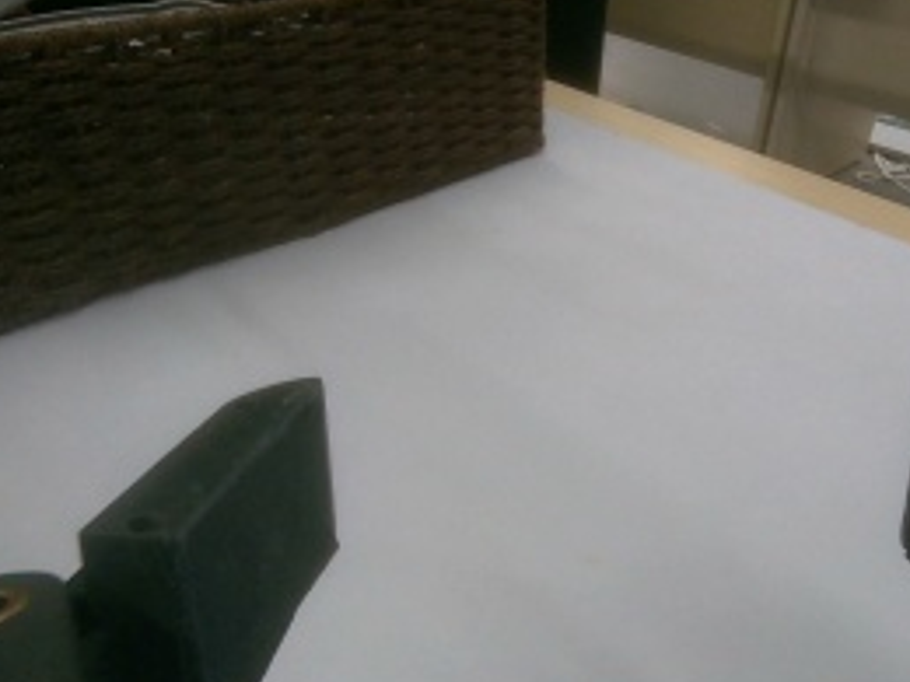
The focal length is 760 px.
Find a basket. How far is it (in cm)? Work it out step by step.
Position in the image: (92, 155)
Opposite edges: (157, 16), (228, 258)
Apparent span = sqrt((228 - 157)**2 + (258 - 16)**2) = 252 px
Actual span ~ 11.7 cm
Distance = focal length * actual span / apparent span = 760 * 11.7 / 252 = 35.3 cm
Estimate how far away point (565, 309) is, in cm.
37.8
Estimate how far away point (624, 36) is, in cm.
208.8
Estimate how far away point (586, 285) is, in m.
0.396
